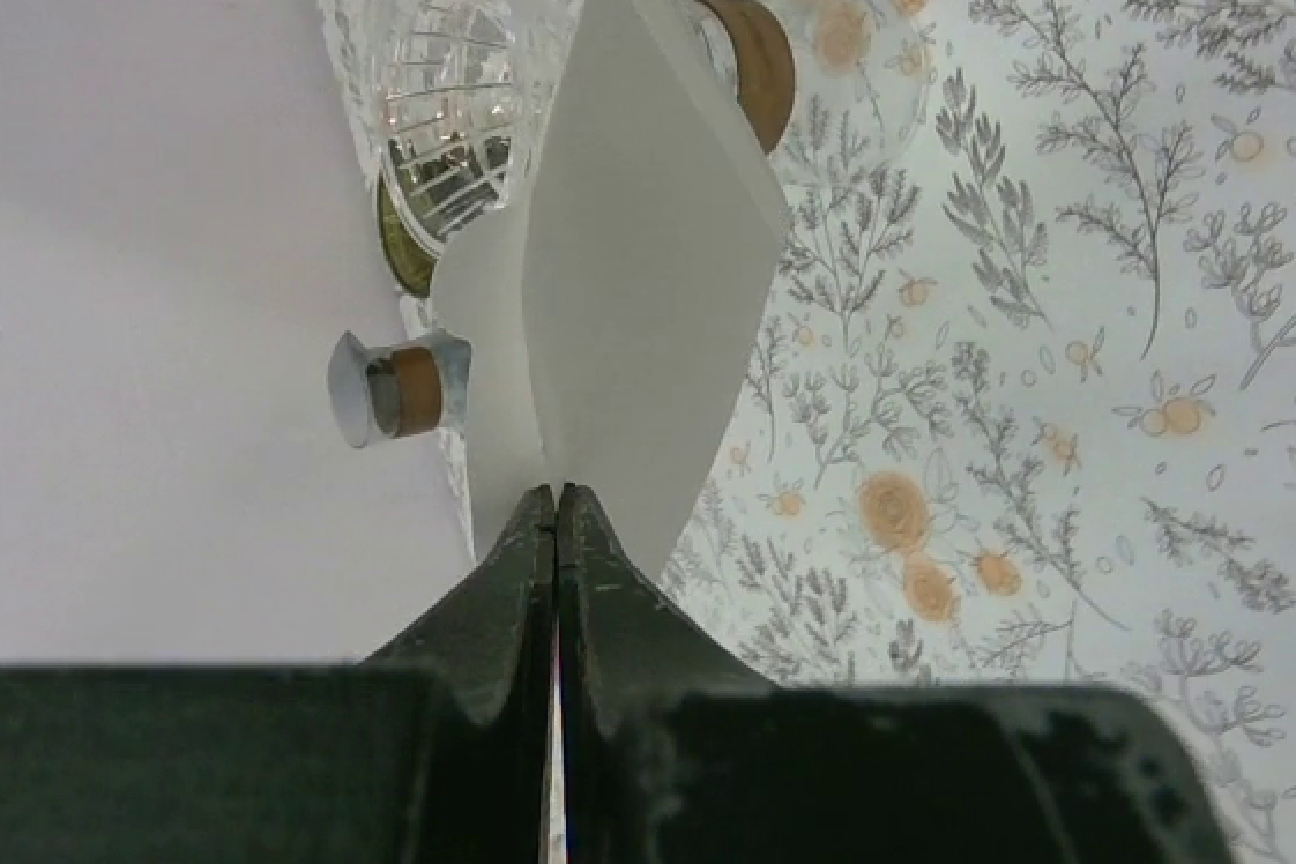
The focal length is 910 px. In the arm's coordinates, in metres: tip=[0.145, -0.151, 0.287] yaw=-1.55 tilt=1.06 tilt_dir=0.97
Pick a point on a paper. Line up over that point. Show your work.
Paper: pixel (611, 361)
Spot straight below the gripper: (1252, 294)
Gap right in the picture ≈ -0.010 m
Gap up in the picture ≈ 0.020 m, ignoring height (the point only appears below the landing spot because of the viewpoint)
Picture right, in the arm's axes = (cos(yaw), sin(yaw)) = (cos(-1.55), sin(-1.55)) = (0.021, -1.000)
Picture up, in the arm's axes = (-sin(yaw), cos(yaw)) = (1.000, 0.021)
Move = gap right × picture right + gap up × picture up = -0.010 × (0.021, -1.000) + 0.020 × (1.000, 0.021) = (0.020, 0.010) m
New position = tip + move = (0.145, -0.151) + (0.020, 0.010) = (0.165, -0.141) m
Distance to move = √(0.020² + 0.010²) = 0.022 m
Lined up before the move (within 0.02 m)? 0.022 ≥ 0.02, so no
